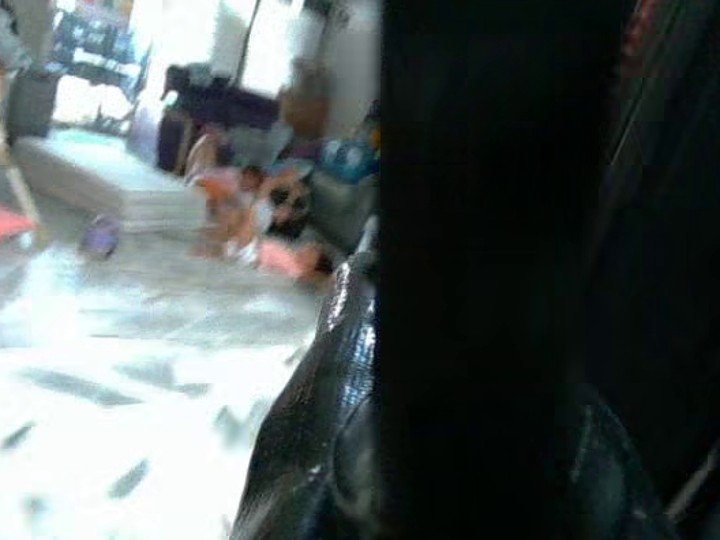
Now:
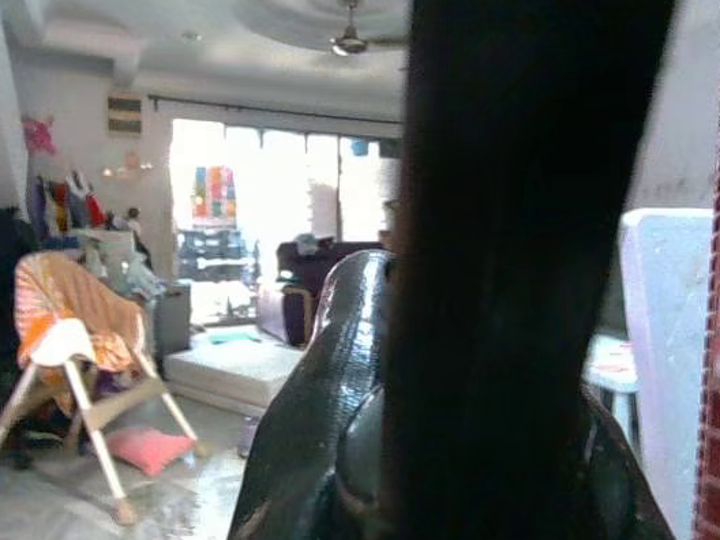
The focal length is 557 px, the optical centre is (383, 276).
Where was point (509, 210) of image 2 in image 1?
on the gripper
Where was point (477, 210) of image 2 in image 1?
on the gripper
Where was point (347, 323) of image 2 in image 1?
on the gripper
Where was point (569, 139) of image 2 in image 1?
on the gripper
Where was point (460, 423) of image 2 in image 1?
on the gripper
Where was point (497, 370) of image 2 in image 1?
on the gripper
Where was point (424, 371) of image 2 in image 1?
on the gripper
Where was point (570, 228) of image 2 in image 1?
on the gripper
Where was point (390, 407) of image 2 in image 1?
on the gripper
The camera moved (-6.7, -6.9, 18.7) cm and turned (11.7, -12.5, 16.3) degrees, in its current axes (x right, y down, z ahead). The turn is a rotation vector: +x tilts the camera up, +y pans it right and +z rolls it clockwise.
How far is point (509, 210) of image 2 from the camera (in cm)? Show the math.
Match in image 1: it moves with the camera, so can't triangulate
Estimated depth ≈ 5.2 cm
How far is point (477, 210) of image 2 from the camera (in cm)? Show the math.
Match in image 1: it moves with the camera, so can't triangulate
Estimated depth ≈ 5.2 cm
